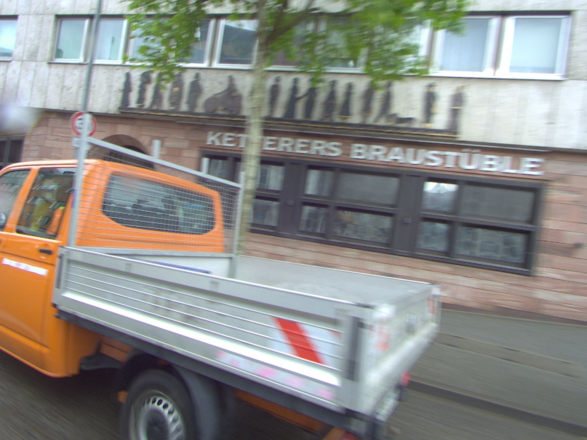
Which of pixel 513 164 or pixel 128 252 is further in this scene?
pixel 513 164

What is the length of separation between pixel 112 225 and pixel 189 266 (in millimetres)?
802

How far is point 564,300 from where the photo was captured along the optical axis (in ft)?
29.0

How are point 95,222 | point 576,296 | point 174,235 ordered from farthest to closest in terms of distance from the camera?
point 576,296 > point 174,235 > point 95,222

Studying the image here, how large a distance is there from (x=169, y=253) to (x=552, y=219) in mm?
9408

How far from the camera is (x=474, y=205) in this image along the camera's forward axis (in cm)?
1392

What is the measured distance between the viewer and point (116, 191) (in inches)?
97.6

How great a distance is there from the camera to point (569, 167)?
9.02 meters

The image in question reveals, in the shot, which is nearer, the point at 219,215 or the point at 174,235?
the point at 174,235

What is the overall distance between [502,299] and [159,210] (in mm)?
9013

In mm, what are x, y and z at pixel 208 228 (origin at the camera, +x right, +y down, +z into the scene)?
(-775, 76, 3222)

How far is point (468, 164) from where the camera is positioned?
31.1 ft

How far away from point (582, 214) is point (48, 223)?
10.7 metres

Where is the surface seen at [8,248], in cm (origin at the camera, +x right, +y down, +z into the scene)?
(-242, 24, 293)

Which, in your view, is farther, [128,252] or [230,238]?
[230,238]

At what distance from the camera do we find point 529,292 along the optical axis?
898cm

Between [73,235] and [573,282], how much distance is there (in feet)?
34.0

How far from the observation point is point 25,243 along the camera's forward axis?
283 cm

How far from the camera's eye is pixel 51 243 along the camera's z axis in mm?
2716

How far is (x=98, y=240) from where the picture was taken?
7.51 ft

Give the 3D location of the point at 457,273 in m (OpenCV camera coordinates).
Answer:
(4.09, 1.30, 9.33)

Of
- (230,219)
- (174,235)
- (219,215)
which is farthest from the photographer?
(230,219)

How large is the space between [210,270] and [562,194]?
919 centimetres
